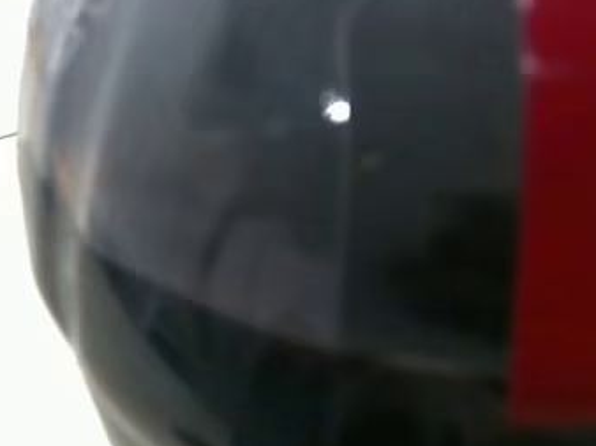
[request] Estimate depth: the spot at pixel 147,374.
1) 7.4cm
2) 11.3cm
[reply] 2)
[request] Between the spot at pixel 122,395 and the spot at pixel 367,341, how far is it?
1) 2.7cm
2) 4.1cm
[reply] 2)
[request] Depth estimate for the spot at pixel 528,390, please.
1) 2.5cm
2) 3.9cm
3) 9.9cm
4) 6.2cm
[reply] 3)
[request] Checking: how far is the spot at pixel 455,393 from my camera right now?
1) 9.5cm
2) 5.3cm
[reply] 1)
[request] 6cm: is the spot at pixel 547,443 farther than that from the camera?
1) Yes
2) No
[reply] 1)
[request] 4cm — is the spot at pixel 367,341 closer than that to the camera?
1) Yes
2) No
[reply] 2)
